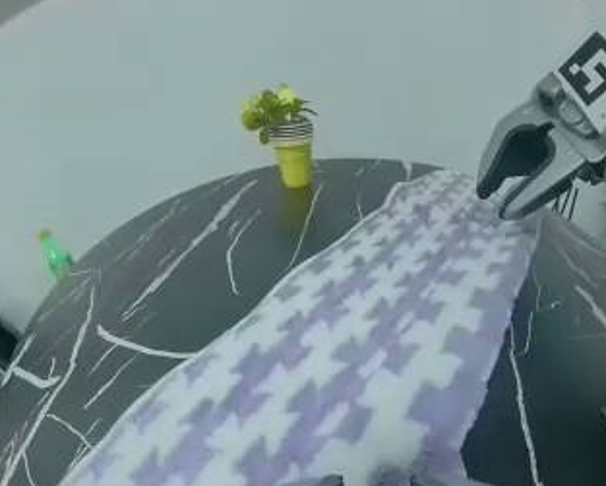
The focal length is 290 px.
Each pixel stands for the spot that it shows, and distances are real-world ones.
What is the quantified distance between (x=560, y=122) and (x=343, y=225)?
0.881ft

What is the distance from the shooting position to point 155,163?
2.875ft

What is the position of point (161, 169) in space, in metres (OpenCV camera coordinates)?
(-0.414, -0.227, 0.886)

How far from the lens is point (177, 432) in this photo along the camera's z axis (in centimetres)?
15.8

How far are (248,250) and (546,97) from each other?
13.90 inches

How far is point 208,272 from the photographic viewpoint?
33.8cm

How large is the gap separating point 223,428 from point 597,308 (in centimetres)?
35.2

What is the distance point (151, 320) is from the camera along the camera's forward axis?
281 mm

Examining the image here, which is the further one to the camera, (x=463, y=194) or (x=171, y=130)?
(x=171, y=130)

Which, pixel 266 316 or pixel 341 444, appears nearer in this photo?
pixel 341 444

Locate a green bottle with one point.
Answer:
[59,254]

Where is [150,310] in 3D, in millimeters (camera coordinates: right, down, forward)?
(-161, 62, 296)

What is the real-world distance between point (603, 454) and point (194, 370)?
296mm

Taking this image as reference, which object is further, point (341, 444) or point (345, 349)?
point (345, 349)

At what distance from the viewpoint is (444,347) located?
18.8 cm

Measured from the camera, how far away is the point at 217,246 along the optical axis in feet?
1.27

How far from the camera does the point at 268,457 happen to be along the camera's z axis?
138 millimetres

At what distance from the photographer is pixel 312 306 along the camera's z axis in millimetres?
241
